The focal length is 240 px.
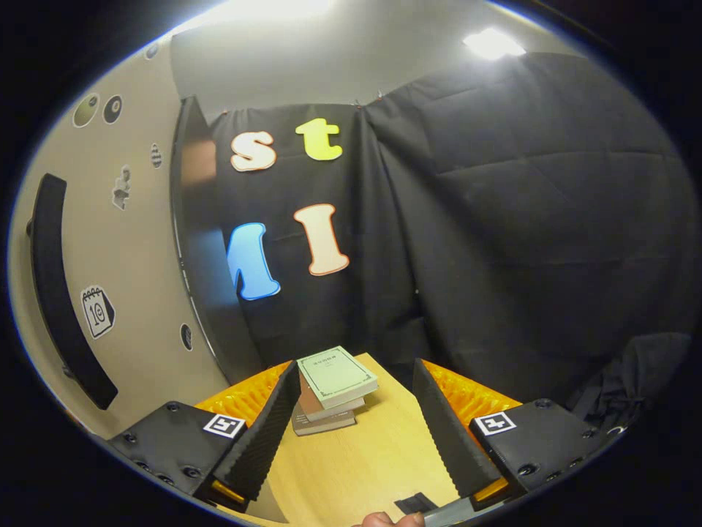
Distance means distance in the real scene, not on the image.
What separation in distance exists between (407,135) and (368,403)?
3.660 ft

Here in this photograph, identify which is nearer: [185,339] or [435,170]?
[185,339]

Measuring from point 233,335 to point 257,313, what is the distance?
36.7 centimetres

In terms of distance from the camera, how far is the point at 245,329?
61.0 cm

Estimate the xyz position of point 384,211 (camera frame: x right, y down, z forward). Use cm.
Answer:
(14.0, -25.2, 95.9)

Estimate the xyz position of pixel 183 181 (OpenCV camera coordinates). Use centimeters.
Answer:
(-29.8, -16.8, 31.1)

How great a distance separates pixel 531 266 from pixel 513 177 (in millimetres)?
316

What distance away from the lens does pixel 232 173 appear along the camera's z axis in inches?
30.86

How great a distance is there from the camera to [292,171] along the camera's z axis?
35.41 inches

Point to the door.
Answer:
(127, 293)

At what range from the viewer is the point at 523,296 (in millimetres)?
589

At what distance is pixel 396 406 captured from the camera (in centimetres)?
52.4

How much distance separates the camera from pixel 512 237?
0.594 m

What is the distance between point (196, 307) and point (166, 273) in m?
0.089

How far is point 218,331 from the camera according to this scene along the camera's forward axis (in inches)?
14.46

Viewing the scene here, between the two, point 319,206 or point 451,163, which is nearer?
point 451,163

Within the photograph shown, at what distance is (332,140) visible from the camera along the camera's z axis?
975 millimetres

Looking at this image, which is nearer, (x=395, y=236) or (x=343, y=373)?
(x=343, y=373)
